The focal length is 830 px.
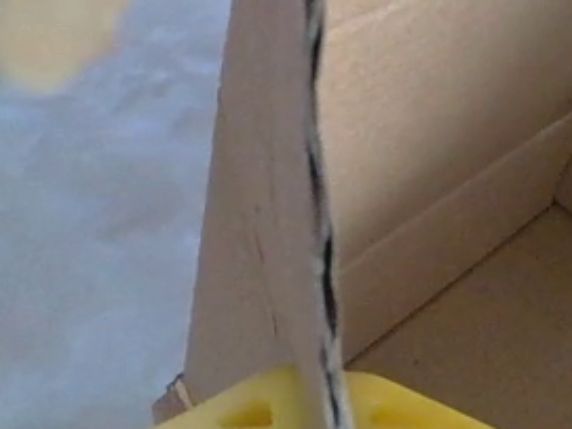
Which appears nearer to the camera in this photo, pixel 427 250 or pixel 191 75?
pixel 427 250

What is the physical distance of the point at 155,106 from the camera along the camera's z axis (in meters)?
0.296

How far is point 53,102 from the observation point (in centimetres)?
29.6

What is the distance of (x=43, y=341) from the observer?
23.9 centimetres

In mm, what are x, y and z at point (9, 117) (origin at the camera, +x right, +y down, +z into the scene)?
(-96, -34, 291)

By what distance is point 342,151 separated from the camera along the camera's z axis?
0.134 metres

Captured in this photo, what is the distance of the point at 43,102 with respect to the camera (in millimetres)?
296

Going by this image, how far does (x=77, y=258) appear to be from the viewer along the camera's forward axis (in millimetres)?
256

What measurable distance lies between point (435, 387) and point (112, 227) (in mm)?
109

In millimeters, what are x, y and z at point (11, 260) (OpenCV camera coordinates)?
(-82, 13, 255)

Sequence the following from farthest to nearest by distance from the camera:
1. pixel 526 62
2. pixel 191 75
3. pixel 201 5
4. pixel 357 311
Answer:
pixel 201 5 → pixel 191 75 → pixel 357 311 → pixel 526 62

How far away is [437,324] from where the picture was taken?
0.239m

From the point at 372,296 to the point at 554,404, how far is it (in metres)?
0.063

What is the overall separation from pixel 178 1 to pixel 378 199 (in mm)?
200

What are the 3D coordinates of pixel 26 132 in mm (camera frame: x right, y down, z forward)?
(-89, -29, 287)

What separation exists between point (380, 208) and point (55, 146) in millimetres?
153

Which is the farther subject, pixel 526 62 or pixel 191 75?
pixel 191 75

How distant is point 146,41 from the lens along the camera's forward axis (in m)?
0.318

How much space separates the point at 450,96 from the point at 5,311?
155 mm

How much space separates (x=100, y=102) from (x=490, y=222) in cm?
14.6

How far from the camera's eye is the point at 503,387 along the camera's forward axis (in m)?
0.229

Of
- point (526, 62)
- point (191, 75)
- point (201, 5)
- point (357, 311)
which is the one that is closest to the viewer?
point (526, 62)

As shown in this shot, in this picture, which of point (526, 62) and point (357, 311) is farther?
point (357, 311)
